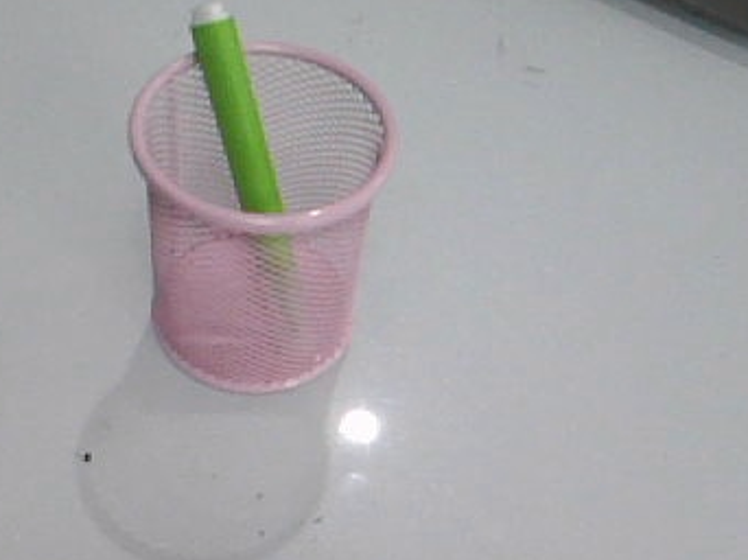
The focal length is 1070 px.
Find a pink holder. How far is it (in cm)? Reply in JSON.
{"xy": [254, 287], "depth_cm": 36.3}
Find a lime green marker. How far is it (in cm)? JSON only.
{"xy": [217, 36], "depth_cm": 35.7}
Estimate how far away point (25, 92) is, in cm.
50.2
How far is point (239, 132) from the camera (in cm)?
37.1
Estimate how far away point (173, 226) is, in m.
0.350
